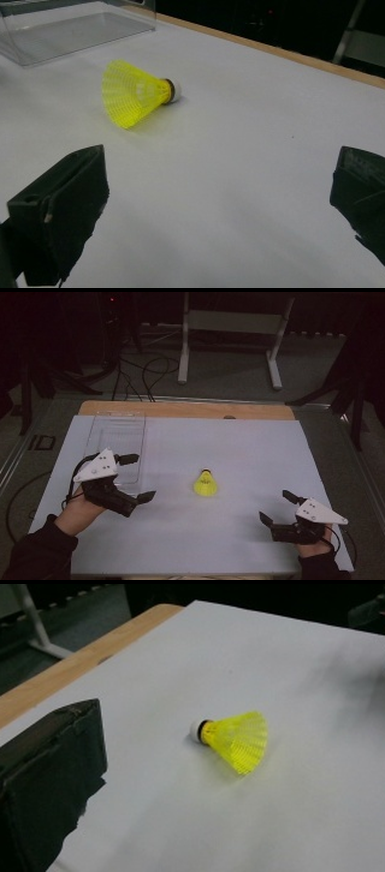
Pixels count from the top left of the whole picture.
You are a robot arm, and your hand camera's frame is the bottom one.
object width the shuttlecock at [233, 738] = 6.2 centimeters
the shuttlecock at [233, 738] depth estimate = 31.9 centimeters
